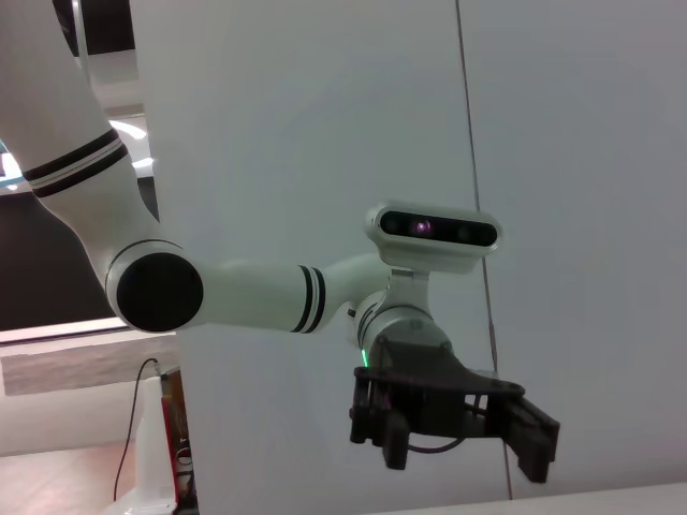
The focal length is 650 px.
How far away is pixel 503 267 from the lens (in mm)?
807

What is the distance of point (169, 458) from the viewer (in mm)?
2398

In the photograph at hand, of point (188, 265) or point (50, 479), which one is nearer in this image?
point (188, 265)

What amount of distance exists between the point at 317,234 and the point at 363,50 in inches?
9.12

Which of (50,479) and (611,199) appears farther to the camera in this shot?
(50,479)

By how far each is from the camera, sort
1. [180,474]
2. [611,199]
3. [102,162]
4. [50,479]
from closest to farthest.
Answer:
1. [102,162]
2. [611,199]
3. [180,474]
4. [50,479]

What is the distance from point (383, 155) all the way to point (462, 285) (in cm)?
19.0

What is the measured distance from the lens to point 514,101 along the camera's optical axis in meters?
0.79

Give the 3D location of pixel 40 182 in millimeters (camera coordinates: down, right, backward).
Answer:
(-53, -214, -452)

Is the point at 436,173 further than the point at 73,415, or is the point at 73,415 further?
the point at 73,415

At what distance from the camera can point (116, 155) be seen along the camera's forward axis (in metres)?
0.47

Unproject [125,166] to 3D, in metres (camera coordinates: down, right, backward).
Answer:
(-0.067, -0.164, -0.476)

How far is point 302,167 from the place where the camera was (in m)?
0.81

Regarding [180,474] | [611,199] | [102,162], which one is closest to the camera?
[102,162]

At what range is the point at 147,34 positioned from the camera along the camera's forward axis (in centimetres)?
81.2

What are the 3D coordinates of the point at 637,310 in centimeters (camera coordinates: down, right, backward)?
(6.3, 35.0, -80.3)

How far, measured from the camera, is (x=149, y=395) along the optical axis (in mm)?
2432

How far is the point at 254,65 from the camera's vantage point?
80.7 cm

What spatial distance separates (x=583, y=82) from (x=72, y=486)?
10.049 feet

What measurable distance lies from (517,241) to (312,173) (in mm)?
268

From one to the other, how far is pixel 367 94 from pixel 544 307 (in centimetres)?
34.2

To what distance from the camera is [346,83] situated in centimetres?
80.2

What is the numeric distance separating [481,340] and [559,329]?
97mm
